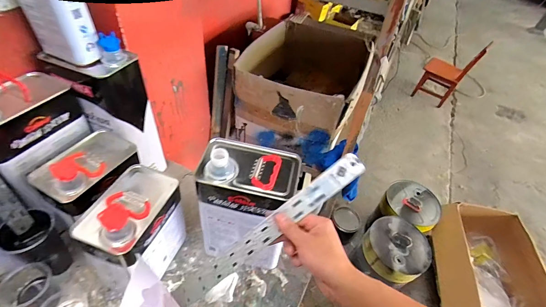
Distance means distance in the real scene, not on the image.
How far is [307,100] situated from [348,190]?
38.1 cm

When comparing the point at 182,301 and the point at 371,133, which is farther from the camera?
the point at 371,133

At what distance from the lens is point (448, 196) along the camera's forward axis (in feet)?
6.494

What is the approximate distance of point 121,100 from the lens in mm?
598

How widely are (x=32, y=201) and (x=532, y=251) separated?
1695 millimetres

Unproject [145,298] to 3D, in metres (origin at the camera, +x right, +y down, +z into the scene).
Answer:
(-0.177, 0.202, 0.417)

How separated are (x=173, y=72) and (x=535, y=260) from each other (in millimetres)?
1540

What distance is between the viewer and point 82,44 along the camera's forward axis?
1.754 ft

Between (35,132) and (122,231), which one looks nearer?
(122,231)

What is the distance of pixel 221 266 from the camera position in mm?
433

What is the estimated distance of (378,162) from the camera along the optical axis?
212.5cm

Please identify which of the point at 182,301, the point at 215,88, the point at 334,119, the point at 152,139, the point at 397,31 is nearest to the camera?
the point at 182,301

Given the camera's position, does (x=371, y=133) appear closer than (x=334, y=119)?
No

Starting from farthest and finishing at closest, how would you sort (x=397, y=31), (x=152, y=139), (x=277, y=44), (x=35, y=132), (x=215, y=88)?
(x=397, y=31) > (x=277, y=44) > (x=215, y=88) > (x=152, y=139) > (x=35, y=132)

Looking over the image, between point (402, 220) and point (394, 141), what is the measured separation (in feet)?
3.241

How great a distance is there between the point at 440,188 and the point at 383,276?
1064 mm

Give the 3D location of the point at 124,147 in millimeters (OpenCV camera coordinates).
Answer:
(-316, -12, 635)

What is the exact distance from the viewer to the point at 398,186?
147.0cm

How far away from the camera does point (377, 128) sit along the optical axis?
88.59 inches

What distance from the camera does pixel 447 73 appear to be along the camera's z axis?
246.3cm

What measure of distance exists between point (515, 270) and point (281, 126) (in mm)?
1200

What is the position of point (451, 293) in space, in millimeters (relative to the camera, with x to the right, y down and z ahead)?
(704, 554, 1179)

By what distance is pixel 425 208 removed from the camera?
1.410m
